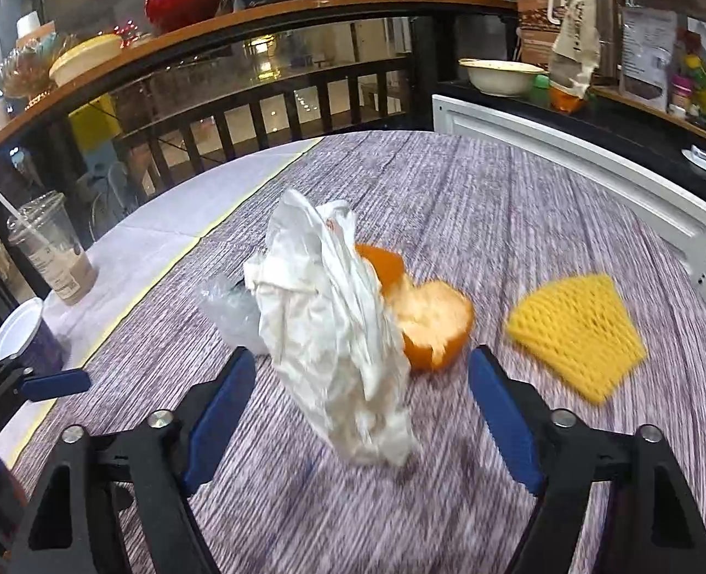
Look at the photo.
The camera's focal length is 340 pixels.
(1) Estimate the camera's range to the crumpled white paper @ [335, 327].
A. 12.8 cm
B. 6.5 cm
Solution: A. 12.8 cm
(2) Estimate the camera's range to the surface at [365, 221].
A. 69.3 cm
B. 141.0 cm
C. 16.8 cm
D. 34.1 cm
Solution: D. 34.1 cm
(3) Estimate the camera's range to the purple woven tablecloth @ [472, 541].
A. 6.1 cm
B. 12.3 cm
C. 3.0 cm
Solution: B. 12.3 cm
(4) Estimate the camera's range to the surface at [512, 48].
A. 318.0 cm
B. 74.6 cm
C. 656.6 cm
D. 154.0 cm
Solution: B. 74.6 cm
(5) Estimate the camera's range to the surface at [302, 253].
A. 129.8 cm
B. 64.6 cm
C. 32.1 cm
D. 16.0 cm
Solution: D. 16.0 cm
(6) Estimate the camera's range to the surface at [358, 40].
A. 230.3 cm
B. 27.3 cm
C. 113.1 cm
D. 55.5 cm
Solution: C. 113.1 cm
